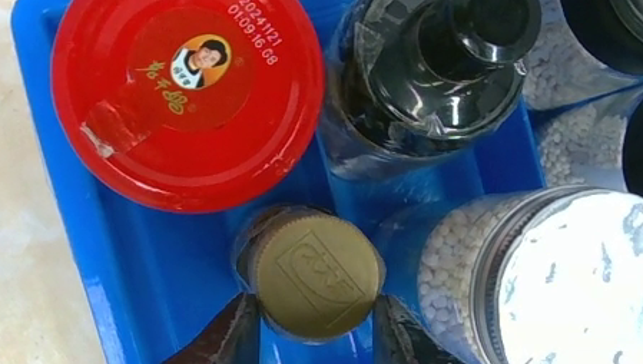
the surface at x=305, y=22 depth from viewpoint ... 6.1in.
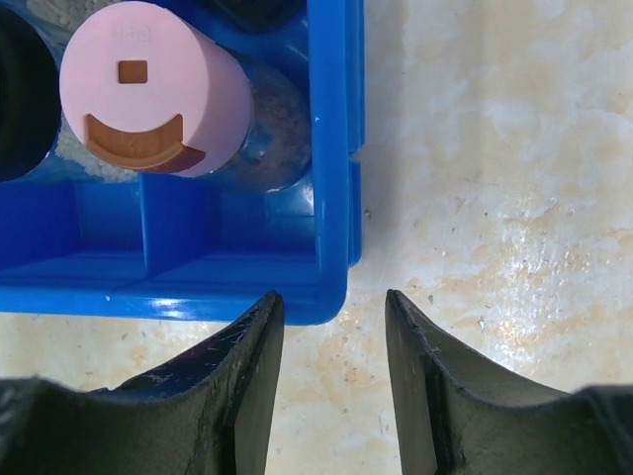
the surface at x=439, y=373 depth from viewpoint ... 3.1in.
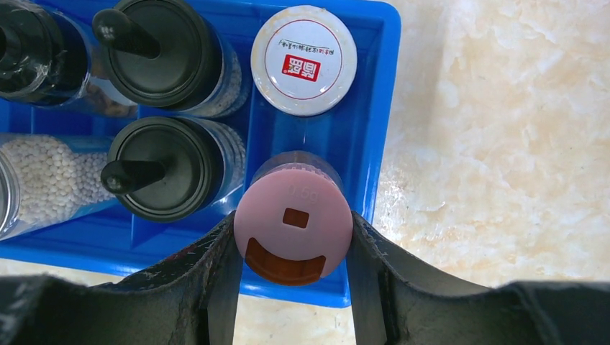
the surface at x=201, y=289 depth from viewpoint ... 3.0in.
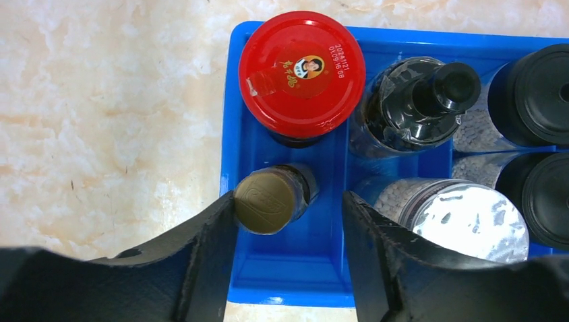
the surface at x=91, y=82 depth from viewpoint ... 11.5in.
